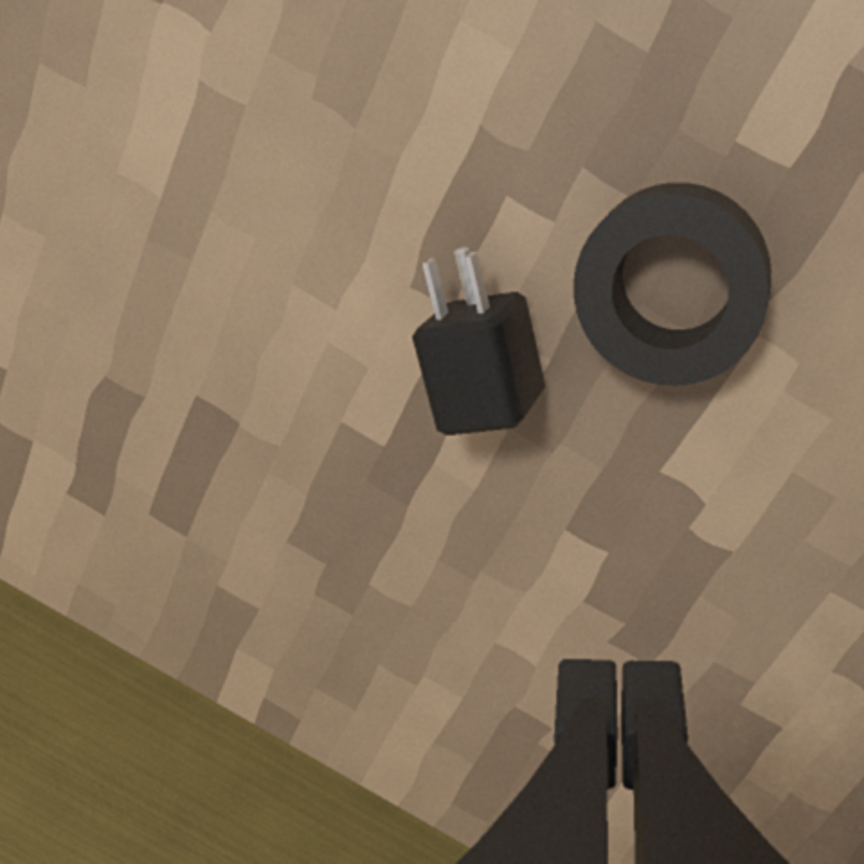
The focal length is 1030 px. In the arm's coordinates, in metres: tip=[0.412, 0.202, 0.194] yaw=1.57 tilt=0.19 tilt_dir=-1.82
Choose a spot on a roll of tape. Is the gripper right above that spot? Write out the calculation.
Roll of tape: at (652, 341)
Going straight down, the gripper lands at: (709, 364)
Error right in the picture ≈ -0.017 m
Error up in the picture ≈ 0.004 m
Picture right, in the arm's axes = (cos(yaw), sin(yaw)) = (cos(1.57), sin(1.57)) = (0.001, 1.000)
Picture up, in the arm's axes = (-sin(yaw), cos(yaw)) = (-1.000, 0.001)
Move = error right × picture right + error up × picture up = -0.017 × (0.001, 1.000) + 0.004 × (-1.000, 0.001) = (-0.004, -0.017) m
New position = tip + move = (0.412, 0.202) + (-0.004, -0.017) = (0.408, 0.185) m
Length of the move = √((-0.004)² + (-0.017)²) = 0.017 m
Lined up (within 0.02 m)? 0.017 < 0.02, so yes
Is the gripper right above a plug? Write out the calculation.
Plug: at (477, 355)
Going straight down, the gripper lands at: (709, 364)
Error right in the picture ≈ -0.062 m
Error up in the picture ≈ 0.003 m
Picture right, in the arm's axes = (cos(yaw), sin(yaw)) = (cos(1.57), sin(1.57)) = (0.001, 1.000)
Picture up, in the arm's axes = (-sin(yaw), cos(yaw)) = (-1.000, 0.001)
Move = error right × picture right + error up × picture up = -0.062 × (0.001, 1.000) + 0.003 × (-1.000, 0.001) = (-0.003, -0.062) m
New position = tip + move = (0.412, 0.202) + (-0.003, -0.062) = (0.409, 0.140) m
Length of the move = √((-0.003)² + (-0.062)²) = 0.062 m
Lined up (within 0.02 m)? 0.062 ≥ 0.02, so no
